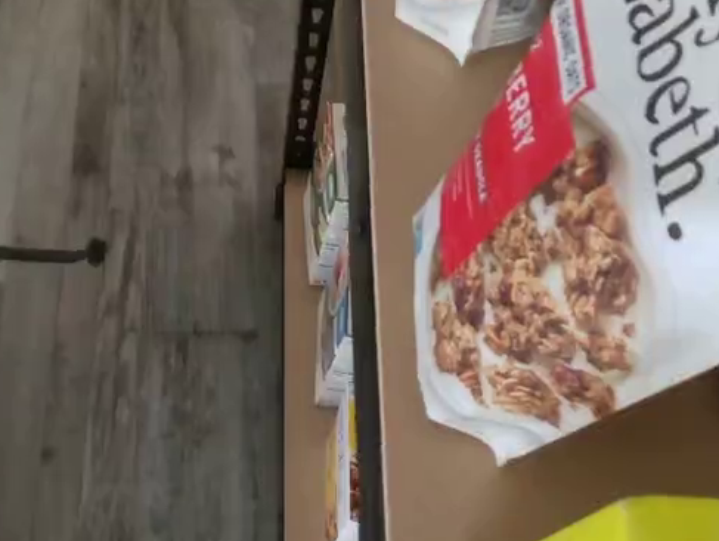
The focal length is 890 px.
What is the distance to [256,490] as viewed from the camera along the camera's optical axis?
1.057 metres

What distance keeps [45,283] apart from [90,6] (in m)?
0.472

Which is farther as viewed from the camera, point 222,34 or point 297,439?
point 222,34

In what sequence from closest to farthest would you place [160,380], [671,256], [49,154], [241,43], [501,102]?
[671,256]
[501,102]
[160,380]
[49,154]
[241,43]

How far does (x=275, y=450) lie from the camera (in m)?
1.084

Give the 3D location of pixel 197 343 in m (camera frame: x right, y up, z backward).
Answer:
(-0.208, -0.094, -1.137)

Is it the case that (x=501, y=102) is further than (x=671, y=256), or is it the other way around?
(x=501, y=102)

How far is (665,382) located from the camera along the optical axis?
0.247 meters

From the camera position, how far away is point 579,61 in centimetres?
27.3

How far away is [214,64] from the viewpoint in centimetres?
136.0

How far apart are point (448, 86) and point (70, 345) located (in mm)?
810

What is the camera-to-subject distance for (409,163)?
41.2 cm

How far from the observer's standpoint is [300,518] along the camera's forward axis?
3.219 ft

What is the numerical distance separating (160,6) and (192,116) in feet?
0.691

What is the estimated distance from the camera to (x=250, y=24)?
1.407 metres

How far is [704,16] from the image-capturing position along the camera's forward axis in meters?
0.237

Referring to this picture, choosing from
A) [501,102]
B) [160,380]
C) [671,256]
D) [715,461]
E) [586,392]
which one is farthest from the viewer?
[160,380]

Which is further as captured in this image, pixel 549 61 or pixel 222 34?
pixel 222 34

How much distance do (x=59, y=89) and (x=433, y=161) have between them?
1020 millimetres

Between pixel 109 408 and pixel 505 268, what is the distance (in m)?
0.883

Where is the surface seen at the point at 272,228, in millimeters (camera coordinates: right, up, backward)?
(-121, 58, -1236)

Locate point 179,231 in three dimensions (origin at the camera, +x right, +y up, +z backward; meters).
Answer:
(-0.244, 0.053, -1.214)

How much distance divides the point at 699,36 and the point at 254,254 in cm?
100.3
